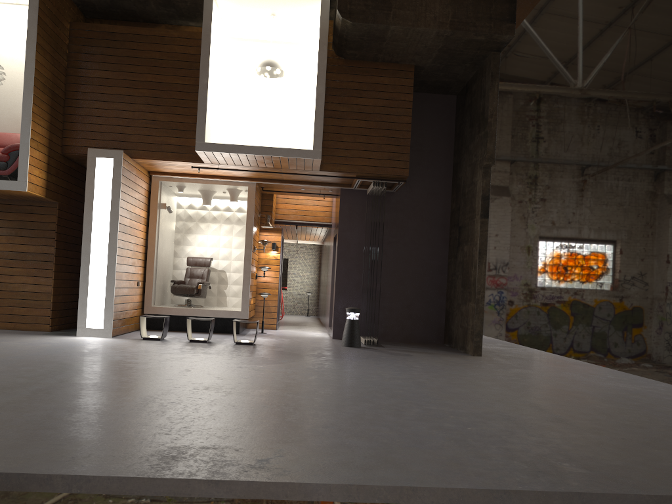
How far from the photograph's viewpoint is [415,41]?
9.40m

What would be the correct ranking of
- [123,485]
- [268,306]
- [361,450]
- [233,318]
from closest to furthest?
[123,485]
[361,450]
[233,318]
[268,306]

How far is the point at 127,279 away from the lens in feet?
33.5

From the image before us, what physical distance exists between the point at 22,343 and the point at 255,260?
17.3 ft

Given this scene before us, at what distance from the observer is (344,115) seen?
33.7 feet

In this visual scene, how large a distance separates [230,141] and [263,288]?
141 inches

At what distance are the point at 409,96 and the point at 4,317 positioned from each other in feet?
26.2

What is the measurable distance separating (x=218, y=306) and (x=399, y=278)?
4.18 metres

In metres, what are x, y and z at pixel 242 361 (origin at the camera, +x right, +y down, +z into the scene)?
(-1.20, 1.04, 7.46)

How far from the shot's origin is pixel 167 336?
10197 mm

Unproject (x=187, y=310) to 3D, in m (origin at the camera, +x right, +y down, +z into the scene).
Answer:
(-2.89, 0.58, 11.32)

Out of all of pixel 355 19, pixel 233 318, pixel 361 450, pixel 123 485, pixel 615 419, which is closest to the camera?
pixel 123 485

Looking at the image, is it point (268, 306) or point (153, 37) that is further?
point (268, 306)

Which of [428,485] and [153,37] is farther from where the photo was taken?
[153,37]

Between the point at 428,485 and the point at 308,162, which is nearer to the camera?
the point at 428,485

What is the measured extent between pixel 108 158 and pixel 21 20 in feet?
9.92

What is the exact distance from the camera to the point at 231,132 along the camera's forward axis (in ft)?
35.9

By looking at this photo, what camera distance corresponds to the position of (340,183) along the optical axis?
37.2ft

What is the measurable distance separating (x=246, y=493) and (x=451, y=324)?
28.7 feet

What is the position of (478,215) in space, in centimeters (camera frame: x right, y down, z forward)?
(243, -112, 993)

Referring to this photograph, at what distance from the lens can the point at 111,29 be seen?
33.0 feet

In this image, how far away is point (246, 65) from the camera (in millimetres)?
10964

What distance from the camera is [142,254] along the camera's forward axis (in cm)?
1105
